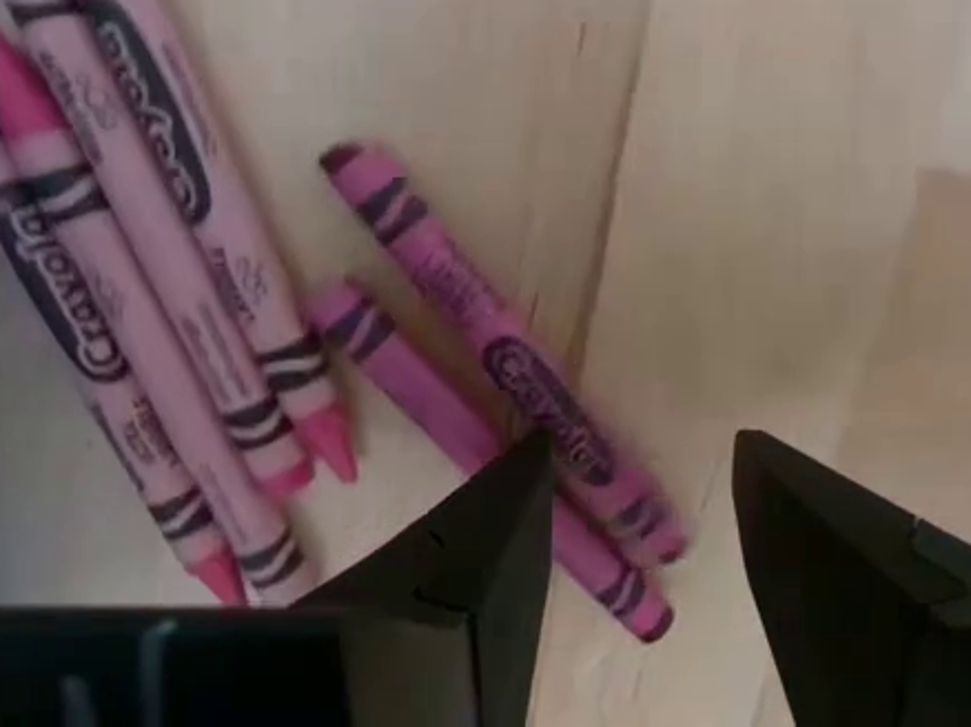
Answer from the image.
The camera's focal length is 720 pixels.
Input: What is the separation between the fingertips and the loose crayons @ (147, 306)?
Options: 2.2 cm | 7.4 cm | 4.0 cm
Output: 7.4 cm
